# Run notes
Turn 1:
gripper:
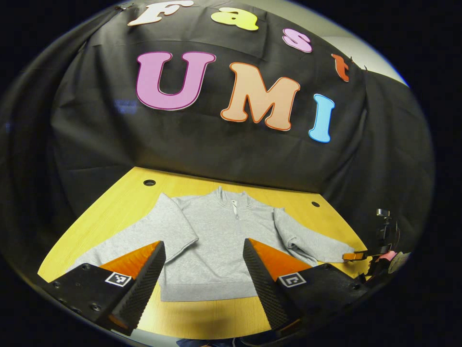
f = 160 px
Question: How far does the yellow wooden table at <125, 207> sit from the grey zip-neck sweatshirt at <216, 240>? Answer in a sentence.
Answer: It comes to 0.30 meters.

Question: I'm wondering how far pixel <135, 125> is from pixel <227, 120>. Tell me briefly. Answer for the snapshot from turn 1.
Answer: 0.39 meters

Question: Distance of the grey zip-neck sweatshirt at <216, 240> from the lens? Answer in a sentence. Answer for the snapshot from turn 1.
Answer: It's about 0.38 meters away.

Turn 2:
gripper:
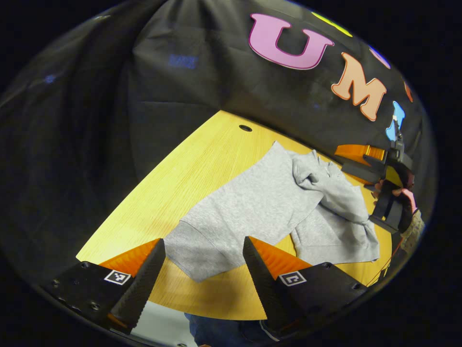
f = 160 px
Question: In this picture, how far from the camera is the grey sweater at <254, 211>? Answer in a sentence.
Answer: The grey sweater at <254, 211> sits about 0.26 meters away.

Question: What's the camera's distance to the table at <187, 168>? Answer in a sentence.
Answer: The depth is 0.29 meters.

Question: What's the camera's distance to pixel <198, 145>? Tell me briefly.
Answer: Estimated at 0.37 meters.

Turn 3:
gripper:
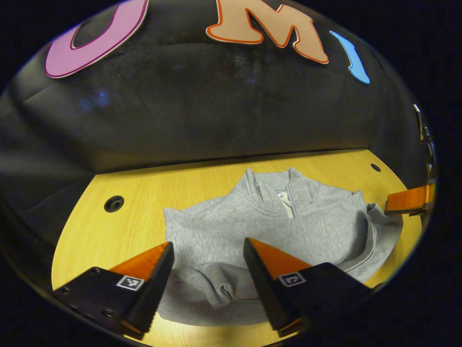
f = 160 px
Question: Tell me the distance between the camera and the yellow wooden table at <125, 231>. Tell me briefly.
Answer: Maybe 0.19 meters.

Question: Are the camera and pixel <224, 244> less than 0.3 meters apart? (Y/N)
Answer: Y

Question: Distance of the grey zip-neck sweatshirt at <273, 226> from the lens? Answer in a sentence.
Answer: It's 0.23 meters away.

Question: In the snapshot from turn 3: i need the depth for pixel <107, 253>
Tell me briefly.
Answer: Maybe 0.15 meters.

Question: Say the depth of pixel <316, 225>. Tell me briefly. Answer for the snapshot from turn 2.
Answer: About 0.27 meters from the camera.

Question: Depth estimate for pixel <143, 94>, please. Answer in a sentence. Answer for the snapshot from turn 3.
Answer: The depth is 0.22 meters.

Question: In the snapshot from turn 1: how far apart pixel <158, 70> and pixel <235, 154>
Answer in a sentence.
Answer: It's about 0.51 meters.

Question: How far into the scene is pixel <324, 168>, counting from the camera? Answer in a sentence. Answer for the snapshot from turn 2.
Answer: The camera is 0.53 meters from pixel <324, 168>.

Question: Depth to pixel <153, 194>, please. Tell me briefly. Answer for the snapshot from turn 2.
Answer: Somewhere near 0.22 meters.

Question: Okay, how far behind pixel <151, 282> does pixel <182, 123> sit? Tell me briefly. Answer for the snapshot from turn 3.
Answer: 0.23 meters behind.

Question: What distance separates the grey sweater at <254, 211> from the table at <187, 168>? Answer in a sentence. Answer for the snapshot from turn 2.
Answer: My estimate is 0.16 meters.

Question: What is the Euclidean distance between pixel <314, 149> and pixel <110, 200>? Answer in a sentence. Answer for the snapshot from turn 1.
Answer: I get 0.89 meters.

